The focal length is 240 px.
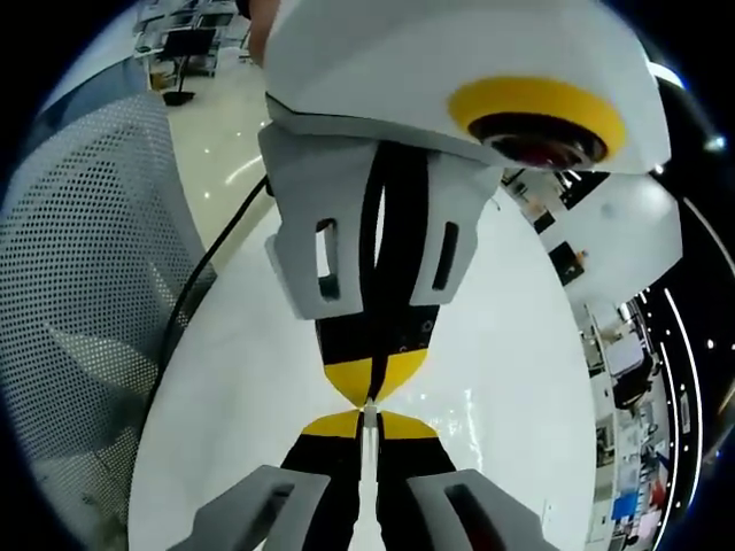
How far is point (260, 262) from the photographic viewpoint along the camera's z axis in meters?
0.215

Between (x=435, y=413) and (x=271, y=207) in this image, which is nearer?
(x=435, y=413)

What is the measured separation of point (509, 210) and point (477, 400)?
1142mm

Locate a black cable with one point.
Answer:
(186, 290)

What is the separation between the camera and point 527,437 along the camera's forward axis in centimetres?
28.5

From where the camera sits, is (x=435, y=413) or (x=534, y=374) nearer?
(x=435, y=413)

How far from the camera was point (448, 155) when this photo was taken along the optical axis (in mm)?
67

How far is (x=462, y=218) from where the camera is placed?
0.084m

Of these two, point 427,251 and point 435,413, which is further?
point 435,413

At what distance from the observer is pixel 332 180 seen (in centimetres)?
6.5

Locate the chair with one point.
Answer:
[75, 299]

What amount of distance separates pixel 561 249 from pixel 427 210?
276.8cm

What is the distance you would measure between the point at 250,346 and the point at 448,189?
0.174 metres

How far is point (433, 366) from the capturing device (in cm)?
26.0

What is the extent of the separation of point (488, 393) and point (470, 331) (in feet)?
0.314

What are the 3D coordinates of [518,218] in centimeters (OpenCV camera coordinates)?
(83.2, -41.1, 111.4)

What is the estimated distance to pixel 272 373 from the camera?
173 millimetres

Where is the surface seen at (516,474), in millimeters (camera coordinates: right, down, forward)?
(221, 272, 234)

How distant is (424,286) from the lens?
0.098 m
